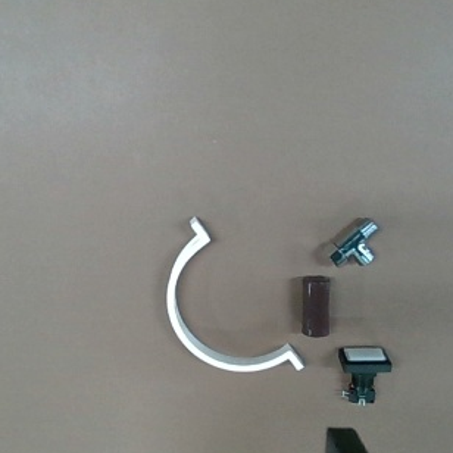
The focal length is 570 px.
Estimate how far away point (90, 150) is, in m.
0.603
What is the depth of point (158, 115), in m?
0.593
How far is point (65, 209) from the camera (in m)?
0.615
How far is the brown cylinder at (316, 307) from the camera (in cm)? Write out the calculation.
Real size ≈ 6.4 cm
Edges: (316, 275), (316, 336)
Size in the image = 336 − 275 = 61 px
Depth = focal length × real size ÷ size in the image = 570 × 6.4 ÷ 61 = 59.8 cm
